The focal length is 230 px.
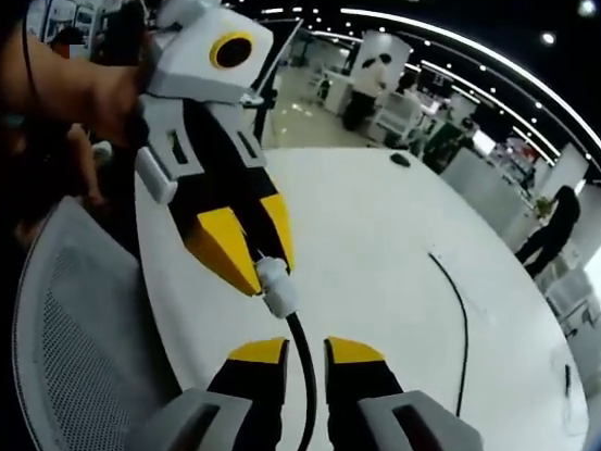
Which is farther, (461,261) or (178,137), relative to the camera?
(461,261)

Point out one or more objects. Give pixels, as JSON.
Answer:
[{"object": "black cable", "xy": [309, 375]}]

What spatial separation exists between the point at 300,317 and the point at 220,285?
128 millimetres

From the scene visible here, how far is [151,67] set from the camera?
8.2cm

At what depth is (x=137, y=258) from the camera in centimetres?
31.1

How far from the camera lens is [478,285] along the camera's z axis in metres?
0.488

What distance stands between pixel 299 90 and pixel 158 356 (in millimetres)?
5080

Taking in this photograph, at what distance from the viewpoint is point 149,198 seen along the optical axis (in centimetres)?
39.2

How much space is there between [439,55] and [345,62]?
8.292 ft

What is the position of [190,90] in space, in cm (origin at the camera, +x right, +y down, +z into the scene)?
(-6.2, -7.7, 10.4)

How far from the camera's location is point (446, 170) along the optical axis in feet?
3.252

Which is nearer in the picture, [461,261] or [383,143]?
[461,261]

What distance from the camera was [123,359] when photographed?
0.176 meters

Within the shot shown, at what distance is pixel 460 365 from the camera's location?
0.303m

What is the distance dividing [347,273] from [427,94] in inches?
146.64

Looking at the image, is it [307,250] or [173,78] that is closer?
[173,78]

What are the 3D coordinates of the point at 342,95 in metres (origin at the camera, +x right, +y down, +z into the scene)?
(0.748, -2.283, 3.520)

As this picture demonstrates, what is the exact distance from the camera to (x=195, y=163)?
10.2cm
